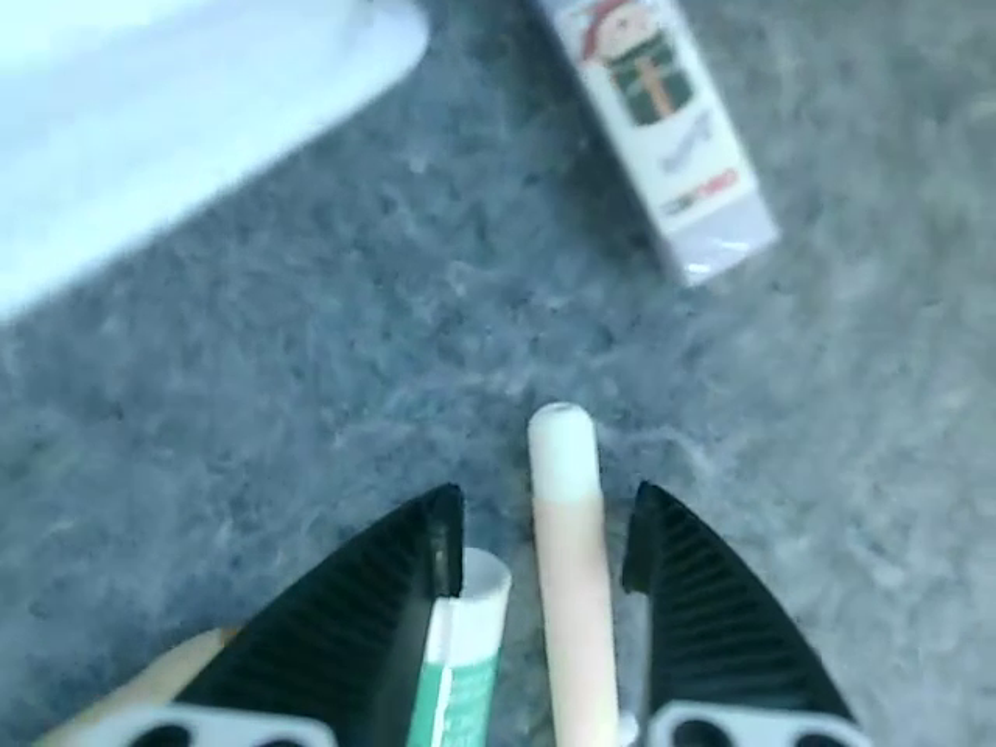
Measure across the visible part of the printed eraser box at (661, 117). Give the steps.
True size ≈ 1.6 cm
Edge pixels: (610, 144), (716, 89)
Size in pixels = sqrt((716 - 610)^2 + (144 - 89)^2) = 119 px
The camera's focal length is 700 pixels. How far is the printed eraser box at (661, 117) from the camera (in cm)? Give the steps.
Distance from the camera = focal length * true size / size in pixels = 700 * 1.6 / 119 = 9.4 cm
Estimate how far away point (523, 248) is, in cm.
11.6
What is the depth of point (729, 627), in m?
0.091
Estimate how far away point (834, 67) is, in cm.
11.1
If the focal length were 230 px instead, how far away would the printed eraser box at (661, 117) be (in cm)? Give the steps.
Distance from the camera = focal length * true size / size in pixels = 230 * 1.6 / 119 = 3.1 cm
